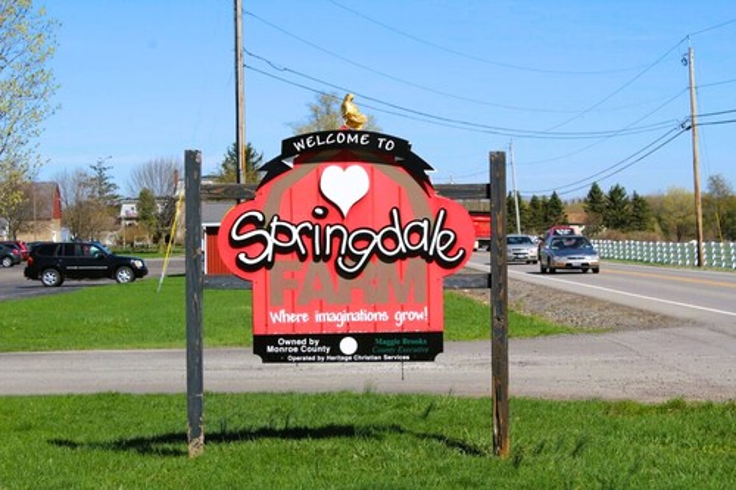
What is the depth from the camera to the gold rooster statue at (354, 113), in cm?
893.0
